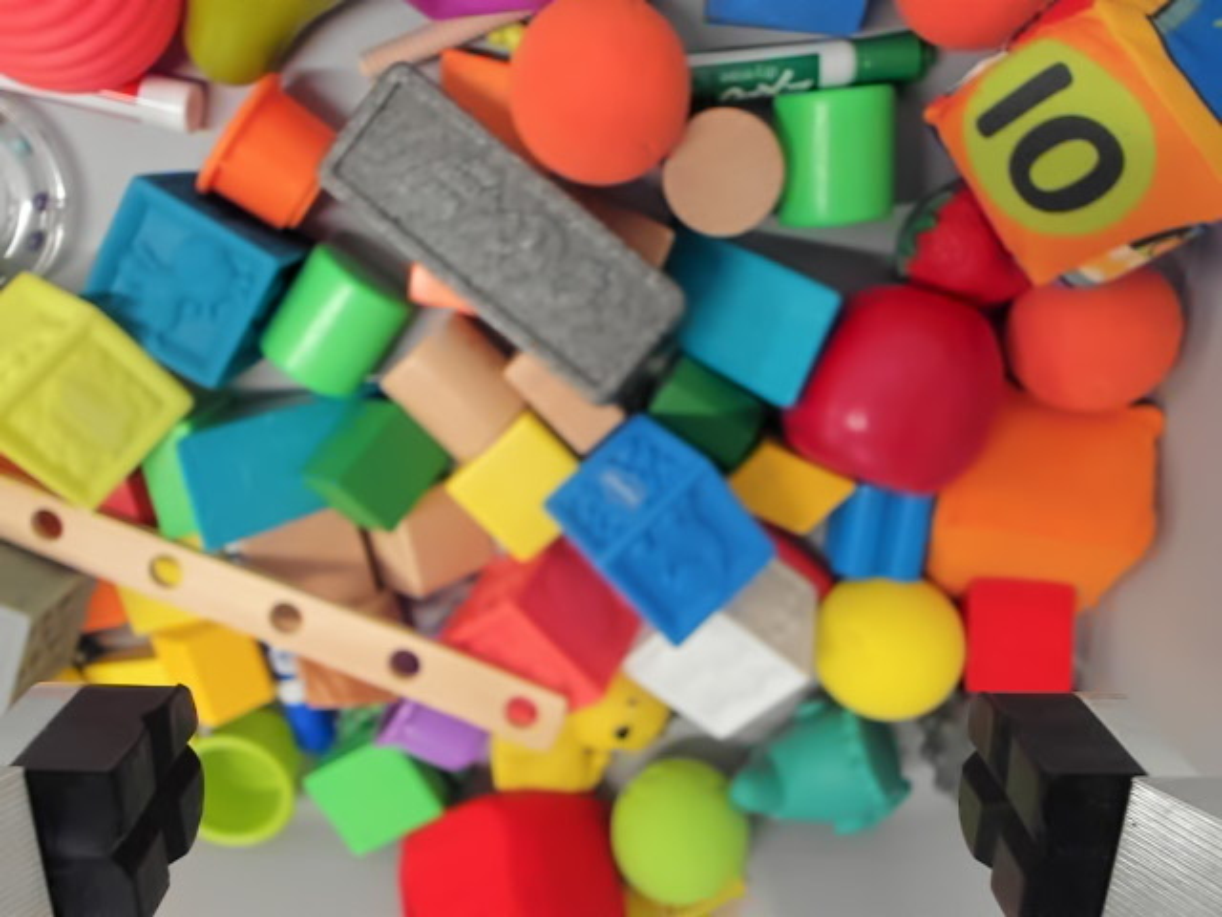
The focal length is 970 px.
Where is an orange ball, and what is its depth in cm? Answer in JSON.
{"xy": [1093, 348], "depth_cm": 35.0}
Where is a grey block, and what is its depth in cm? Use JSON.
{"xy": [434, 182], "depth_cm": 33.4}
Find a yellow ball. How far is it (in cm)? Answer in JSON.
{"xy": [888, 639], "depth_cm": 39.5}
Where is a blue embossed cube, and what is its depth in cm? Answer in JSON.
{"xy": [652, 514], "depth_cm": 34.0}
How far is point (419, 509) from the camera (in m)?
0.404
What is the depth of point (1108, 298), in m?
0.347
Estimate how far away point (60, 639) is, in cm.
42.2
